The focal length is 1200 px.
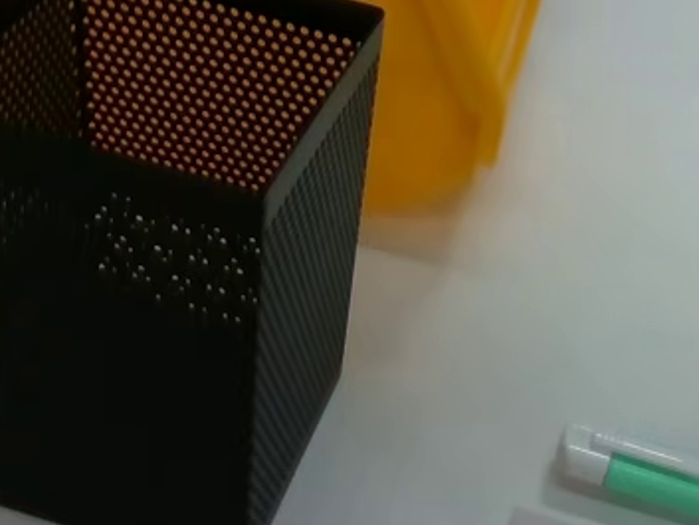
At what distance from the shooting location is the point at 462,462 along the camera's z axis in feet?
0.99

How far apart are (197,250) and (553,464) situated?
132 millimetres

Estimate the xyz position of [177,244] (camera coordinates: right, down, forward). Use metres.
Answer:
(-0.030, -0.003, 0.214)

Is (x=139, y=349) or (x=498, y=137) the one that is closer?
(x=139, y=349)

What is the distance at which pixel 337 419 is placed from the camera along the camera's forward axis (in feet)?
1.01

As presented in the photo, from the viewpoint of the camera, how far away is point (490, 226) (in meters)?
0.38

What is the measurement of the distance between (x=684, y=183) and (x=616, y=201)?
0.03m

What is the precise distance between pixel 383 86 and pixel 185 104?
0.07 meters

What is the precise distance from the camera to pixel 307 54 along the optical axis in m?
0.26

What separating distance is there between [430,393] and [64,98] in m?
0.12

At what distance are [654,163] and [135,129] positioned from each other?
19.8 cm

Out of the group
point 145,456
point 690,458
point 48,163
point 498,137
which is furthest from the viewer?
point 498,137

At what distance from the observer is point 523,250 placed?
0.37 meters

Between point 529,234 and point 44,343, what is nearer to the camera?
point 44,343

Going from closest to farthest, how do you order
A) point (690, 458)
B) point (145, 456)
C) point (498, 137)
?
point (145, 456)
point (690, 458)
point (498, 137)

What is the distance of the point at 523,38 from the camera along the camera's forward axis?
1.329 feet

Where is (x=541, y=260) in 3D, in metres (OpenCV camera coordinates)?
(0.059, -0.001, 0.366)

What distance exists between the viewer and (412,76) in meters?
0.33

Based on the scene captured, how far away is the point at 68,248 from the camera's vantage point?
0.22 meters

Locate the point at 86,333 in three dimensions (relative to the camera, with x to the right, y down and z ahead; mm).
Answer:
(-51, 14, 236)

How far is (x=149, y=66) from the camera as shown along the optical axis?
0.28 meters

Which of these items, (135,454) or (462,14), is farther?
(462,14)

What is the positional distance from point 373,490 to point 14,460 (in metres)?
0.08
